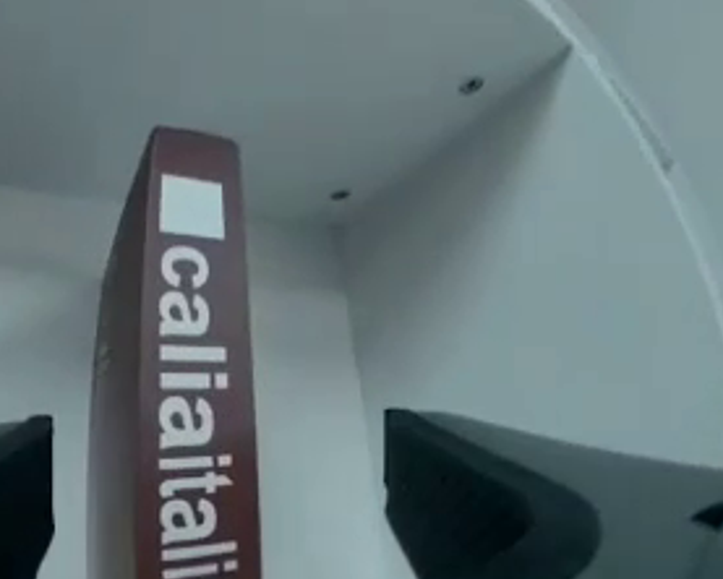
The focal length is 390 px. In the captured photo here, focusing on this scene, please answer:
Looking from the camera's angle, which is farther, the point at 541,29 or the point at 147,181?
the point at 541,29

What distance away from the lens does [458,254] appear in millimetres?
275

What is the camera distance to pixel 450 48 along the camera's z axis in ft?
0.622

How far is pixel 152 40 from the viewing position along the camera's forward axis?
13.1 cm

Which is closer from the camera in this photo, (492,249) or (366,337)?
(492,249)

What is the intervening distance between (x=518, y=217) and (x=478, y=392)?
0.109 meters

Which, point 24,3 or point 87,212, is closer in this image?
point 24,3

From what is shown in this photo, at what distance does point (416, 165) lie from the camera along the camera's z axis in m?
0.292

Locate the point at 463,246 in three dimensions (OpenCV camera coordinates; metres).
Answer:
(0.068, -0.027, 0.272)

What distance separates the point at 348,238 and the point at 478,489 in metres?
0.301

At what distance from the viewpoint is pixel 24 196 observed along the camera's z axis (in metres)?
0.190

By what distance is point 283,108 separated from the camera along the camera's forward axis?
0.199 meters

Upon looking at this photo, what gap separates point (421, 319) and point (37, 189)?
11.26 inches

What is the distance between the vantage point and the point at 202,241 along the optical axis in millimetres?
103

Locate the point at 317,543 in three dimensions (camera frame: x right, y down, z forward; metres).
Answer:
(-0.022, 0.190, 0.280)

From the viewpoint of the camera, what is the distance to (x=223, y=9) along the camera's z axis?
0.425ft

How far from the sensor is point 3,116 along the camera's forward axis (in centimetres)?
13.3

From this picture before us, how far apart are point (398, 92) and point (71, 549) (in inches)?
12.87

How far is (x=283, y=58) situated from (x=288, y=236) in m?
0.176

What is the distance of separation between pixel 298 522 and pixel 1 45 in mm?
344

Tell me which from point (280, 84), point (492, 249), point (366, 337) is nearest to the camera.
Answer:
point (280, 84)

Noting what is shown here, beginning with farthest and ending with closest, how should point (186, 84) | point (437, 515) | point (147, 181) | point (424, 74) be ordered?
point (424, 74) > point (186, 84) > point (147, 181) > point (437, 515)

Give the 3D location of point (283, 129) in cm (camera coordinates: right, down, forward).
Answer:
(-4.3, -9.5, 21.7)
